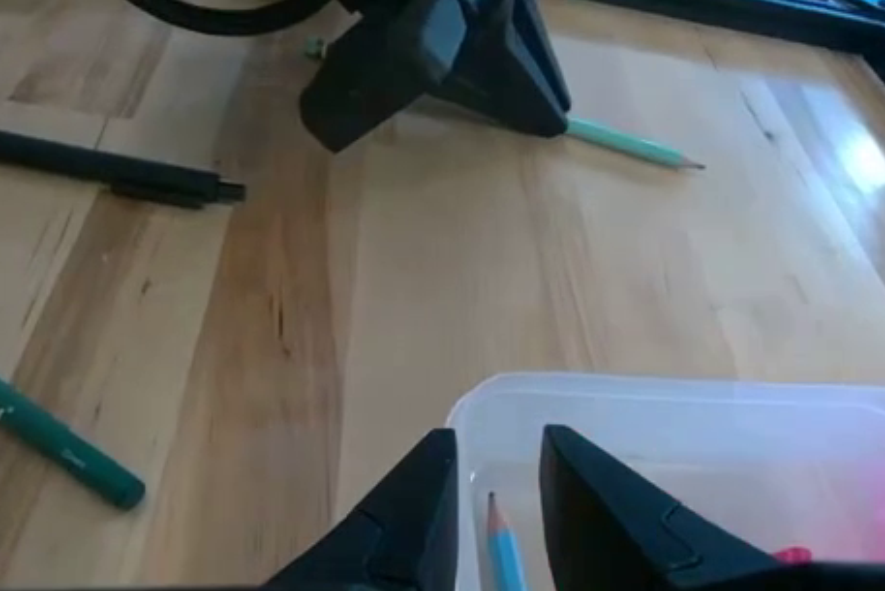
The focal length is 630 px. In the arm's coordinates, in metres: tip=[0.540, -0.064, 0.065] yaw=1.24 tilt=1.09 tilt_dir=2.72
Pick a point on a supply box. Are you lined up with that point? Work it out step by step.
Supply box: pixel (717, 477)
Going straight down, the gripper lands at: (435, 582)
Gap right in the image ≈ 0.079 m
Gap up in the image ≈ 0.032 m
Image right, in the arm's axes = (cos(yaw), sin(yaw)) = (cos(1.24), sin(1.24)) = (0.325, 0.946)
Image up, in the arm's axes = (-sin(yaw), cos(yaw)) = (-0.946, 0.325)
Move = gap right · image right + gap up · image up = 0.079 · (0.325, 0.946) + 0.032 · (-0.946, 0.325) = (-0.005, 0.085) m
Target = tip + move = (0.540, -0.064) + (-0.005, 0.085) = (0.535, 0.021) m
Length of the move = √((-0.005)² + 0.085²) = 0.085 m
Lined up (within 0.02 m)? 0.085 ≥ 0.02, so no
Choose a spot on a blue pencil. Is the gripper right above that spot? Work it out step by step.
Blue pencil: pixel (510, 588)
Going straight down, the gripper lands at: (435, 582)
Gap right in the image ≈ 0.017 m
Gap up in the image ≈ -0.001 m
Image right, in the arm's axes = (cos(yaw), sin(yaw)) = (cos(1.24), sin(1.24)) = (0.325, 0.946)
Image up, in the arm's axes = (-sin(yaw), cos(yaw)) = (-0.946, 0.325)
Move = gap right · image right + gap up · image up = 0.017 · (0.325, 0.946) + (-0.001) · (-0.946, 0.325) = (0.006, 0.016) m
Target = tip + move = (0.540, -0.064) + (0.006, 0.016) = (0.546, -0.048) m
Length of the move = √(0.006² + 0.016²) = 0.017 m
Lined up (within 0.02 m)? 0.017 < 0.02, so yes
